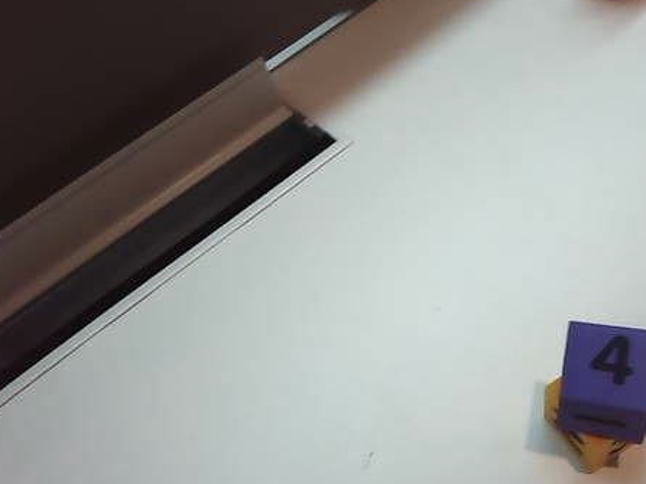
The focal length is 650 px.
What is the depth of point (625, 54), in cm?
65.5
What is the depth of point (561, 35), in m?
0.685
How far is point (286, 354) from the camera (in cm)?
52.4
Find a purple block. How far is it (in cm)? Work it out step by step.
Location: (610, 361)
Endpoints: (602, 435), (615, 326)
Size in pixels = √((615 − 602)² + (435 − 326)²) = 110 px
Actual size ≈ 6.5 cm
Distance from the camera = focal length × actual size / size in pixels = 650 × 6.5 / 110 = 38.4 cm
